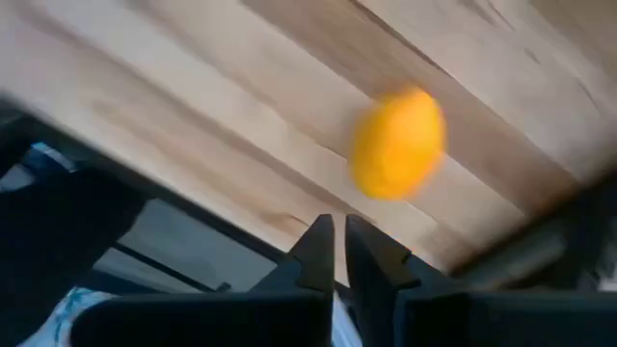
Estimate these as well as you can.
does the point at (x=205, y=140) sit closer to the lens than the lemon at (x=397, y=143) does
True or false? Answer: false
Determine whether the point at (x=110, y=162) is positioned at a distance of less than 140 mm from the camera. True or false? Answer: false
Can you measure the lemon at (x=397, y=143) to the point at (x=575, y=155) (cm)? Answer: 14.2 cm
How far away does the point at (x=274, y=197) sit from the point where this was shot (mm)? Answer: 291 mm
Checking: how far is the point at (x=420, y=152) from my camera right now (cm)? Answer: 20.0 cm
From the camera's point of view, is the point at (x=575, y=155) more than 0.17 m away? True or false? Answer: true
